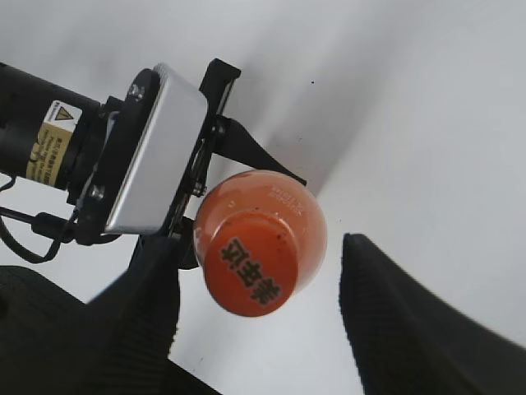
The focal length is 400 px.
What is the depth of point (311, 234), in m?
0.164
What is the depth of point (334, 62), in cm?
35.7
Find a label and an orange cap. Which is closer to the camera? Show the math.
Label: pixel (62, 117), depth ≈ 21.5 cm
Orange cap: pixel (251, 259), depth ≈ 12.5 cm
Compare the depths: 12.5 < 21.5
Answer: orange cap
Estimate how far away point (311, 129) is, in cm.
36.0
